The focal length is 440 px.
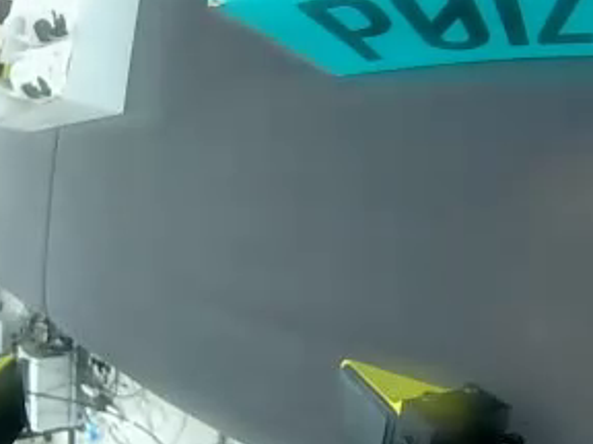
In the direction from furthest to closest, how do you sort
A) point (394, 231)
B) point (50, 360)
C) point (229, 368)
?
point (50, 360), point (229, 368), point (394, 231)

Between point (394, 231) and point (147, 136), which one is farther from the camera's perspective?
point (147, 136)

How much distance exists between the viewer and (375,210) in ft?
1.171

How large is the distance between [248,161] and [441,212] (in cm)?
20.5

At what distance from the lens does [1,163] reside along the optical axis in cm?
90.1

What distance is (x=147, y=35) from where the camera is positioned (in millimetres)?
549

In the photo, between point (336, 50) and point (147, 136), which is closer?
point (336, 50)

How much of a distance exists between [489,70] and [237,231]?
283 mm

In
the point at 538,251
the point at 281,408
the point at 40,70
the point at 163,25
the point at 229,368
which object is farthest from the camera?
the point at 40,70

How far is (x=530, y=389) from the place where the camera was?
0.273 metres

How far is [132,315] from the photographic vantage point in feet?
1.770

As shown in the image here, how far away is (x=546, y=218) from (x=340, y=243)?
0.576 ft

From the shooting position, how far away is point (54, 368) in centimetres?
182.0

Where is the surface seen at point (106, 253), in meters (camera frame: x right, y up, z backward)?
(-0.271, -0.047, -0.581)

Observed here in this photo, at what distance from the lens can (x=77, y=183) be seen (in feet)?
2.102

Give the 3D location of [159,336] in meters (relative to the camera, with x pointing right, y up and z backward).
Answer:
(-0.164, -0.143, -0.505)

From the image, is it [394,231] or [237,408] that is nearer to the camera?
[394,231]

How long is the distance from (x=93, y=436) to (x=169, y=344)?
1.981 metres

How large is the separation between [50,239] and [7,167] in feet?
1.118

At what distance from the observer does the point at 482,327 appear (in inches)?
11.83

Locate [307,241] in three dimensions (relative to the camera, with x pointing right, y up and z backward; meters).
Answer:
(0.010, -0.017, -0.393)

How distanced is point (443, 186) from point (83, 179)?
0.548 meters

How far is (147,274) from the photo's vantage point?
1.722 ft
